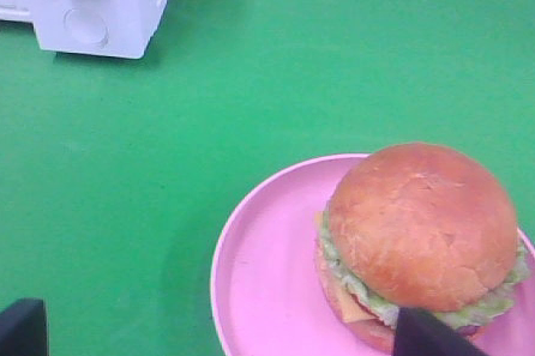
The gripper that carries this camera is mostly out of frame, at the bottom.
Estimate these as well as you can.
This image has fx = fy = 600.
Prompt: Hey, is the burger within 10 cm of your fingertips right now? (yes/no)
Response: no

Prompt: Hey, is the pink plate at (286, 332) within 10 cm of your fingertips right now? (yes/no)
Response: no

